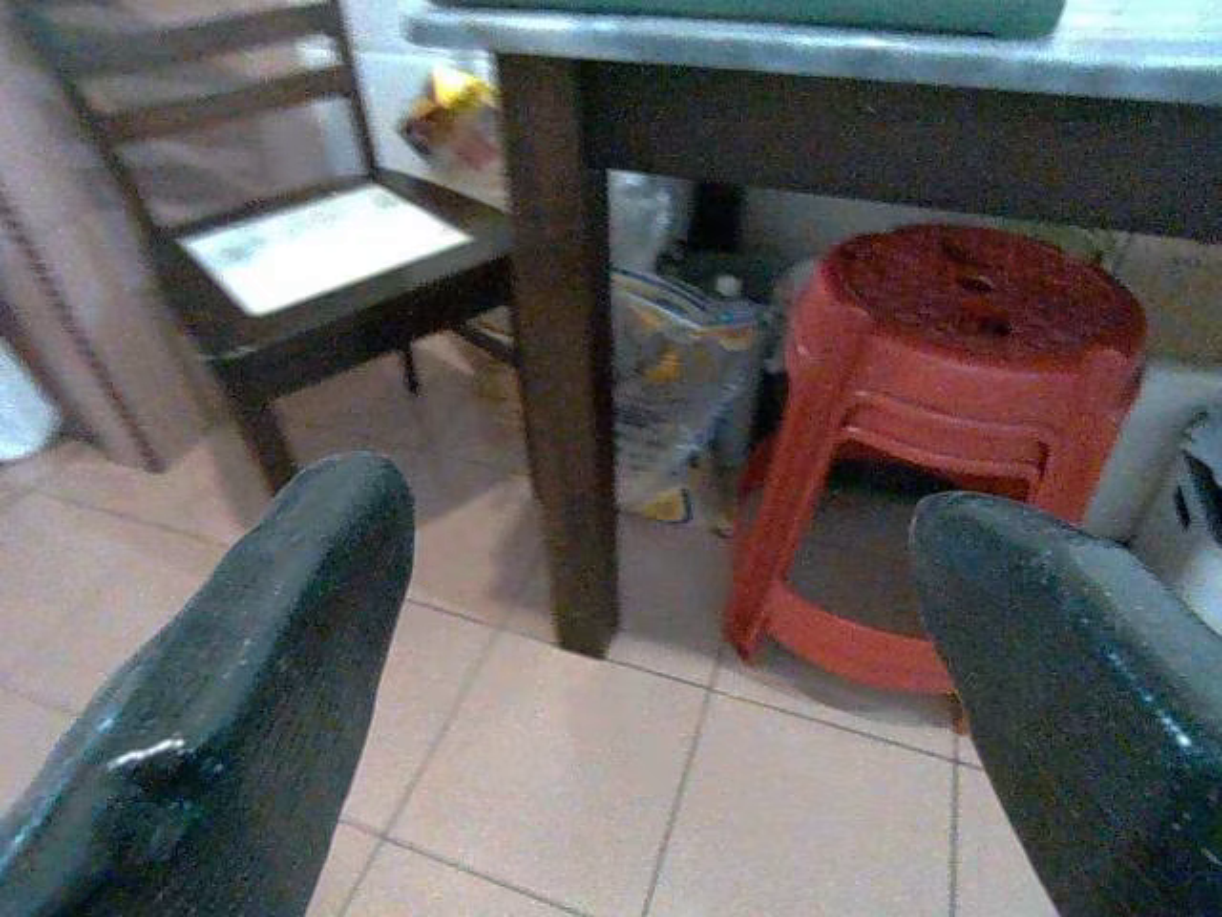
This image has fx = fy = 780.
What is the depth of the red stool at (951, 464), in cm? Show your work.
Real span ~ 28.0 cm
Endpoints: (784, 421), (1087, 499)
Span in the image = sqrt((1087 - 784)**2 + (499 - 421)**2) = 313 px
Depth = focal length * real span / span in the image = 780 * 28.0 / 313 = 69.8 cm
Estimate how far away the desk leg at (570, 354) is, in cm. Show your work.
Real span ~ 8.2 cm
Endpoints: (520, 358), (611, 352)
Span in the image = sqrt((611 - 520)**2 + (358 - 352)**2) = 91 px
Depth = focal length * real span / span in the image = 780 * 8.2 / 91 = 70.3 cm
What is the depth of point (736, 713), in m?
0.933
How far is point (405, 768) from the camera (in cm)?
88.5
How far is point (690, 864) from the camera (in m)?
0.808
